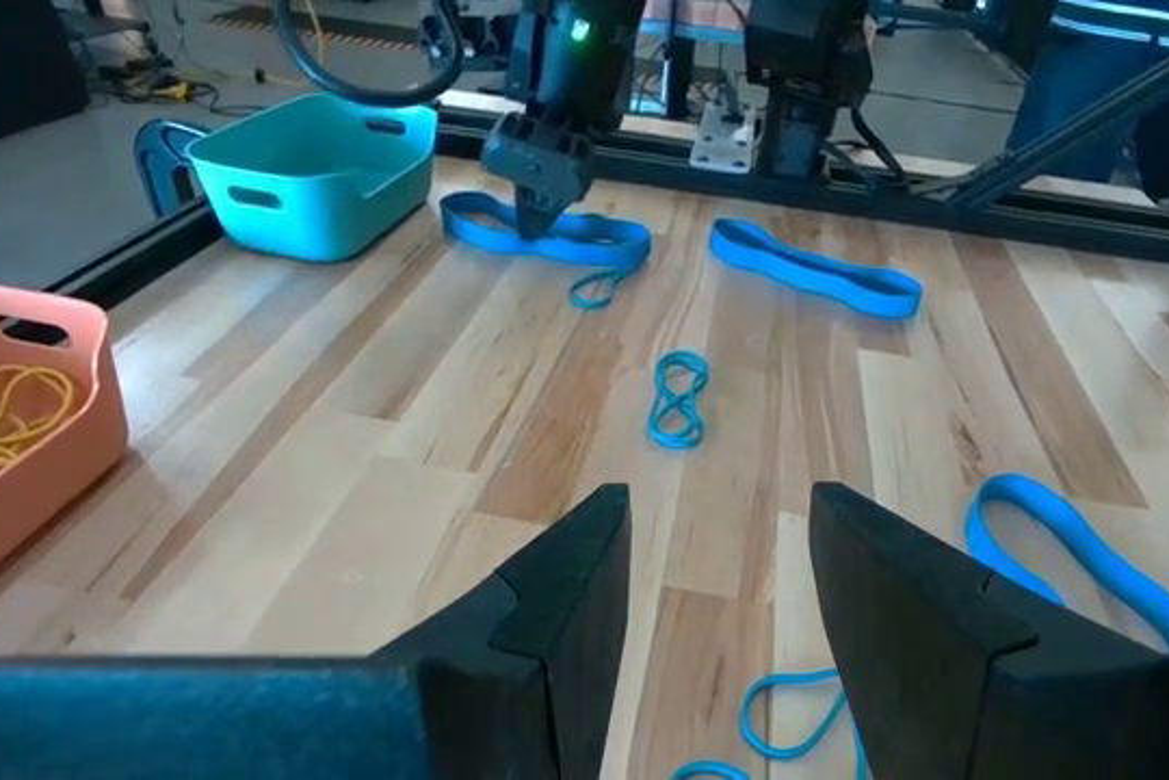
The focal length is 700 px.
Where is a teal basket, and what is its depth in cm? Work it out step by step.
Pixel: (297, 180)
Endpoints: (193, 163), (428, 190)
Apparent size = √((428 − 193)² + (190 − 163)²) = 237 px
True size ≈ 14.2 cm
Distance = focal length × true size ÷ apparent size = 700 × 14.2 ÷ 237 = 41.9 cm
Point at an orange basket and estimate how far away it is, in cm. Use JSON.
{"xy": [42, 479], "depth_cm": 24.7}
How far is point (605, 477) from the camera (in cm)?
31.0
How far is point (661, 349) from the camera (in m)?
0.393
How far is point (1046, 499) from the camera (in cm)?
30.6
